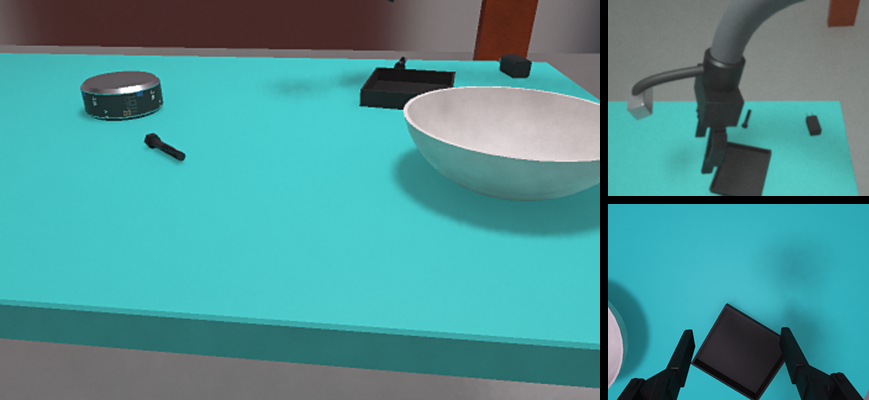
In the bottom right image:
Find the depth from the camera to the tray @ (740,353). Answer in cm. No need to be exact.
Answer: About 26cm
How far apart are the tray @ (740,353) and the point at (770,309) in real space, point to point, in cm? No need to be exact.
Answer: About 8cm
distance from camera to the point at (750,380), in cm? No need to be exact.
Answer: About 26cm
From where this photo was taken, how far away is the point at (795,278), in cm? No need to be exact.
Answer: About 25cm
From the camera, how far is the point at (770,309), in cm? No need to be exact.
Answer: About 25cm
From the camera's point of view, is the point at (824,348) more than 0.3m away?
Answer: No
